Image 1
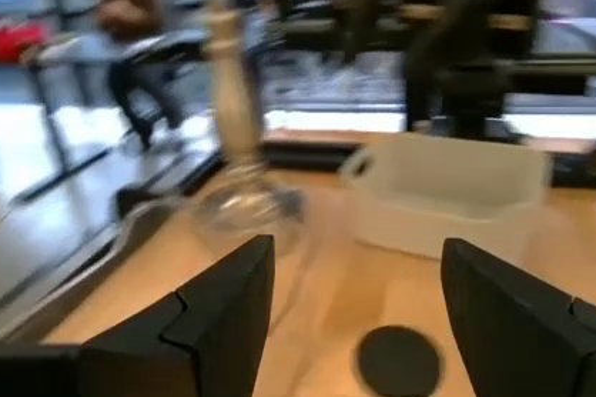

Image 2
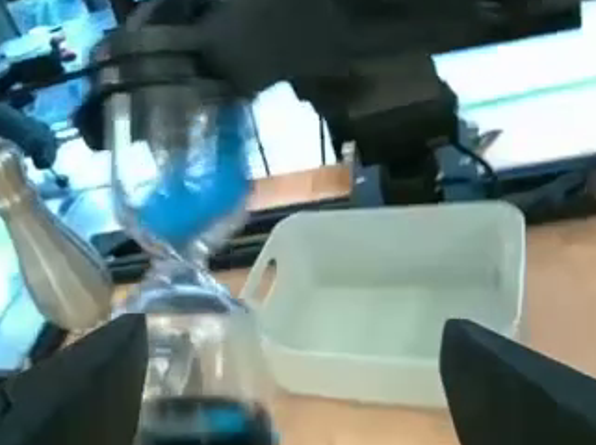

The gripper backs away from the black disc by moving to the right.
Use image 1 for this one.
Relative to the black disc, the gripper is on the left.
